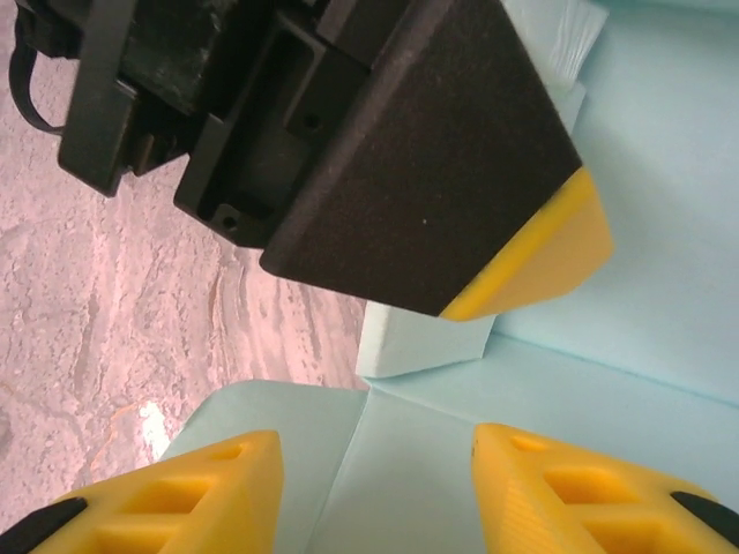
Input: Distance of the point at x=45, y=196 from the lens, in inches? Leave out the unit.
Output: 9.1
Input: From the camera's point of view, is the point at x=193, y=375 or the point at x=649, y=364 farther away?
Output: point at x=193, y=375
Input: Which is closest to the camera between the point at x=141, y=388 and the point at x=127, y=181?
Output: point at x=141, y=388
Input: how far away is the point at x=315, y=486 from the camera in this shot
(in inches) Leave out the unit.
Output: 4.7
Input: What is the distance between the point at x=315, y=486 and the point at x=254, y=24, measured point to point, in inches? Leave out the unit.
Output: 4.2
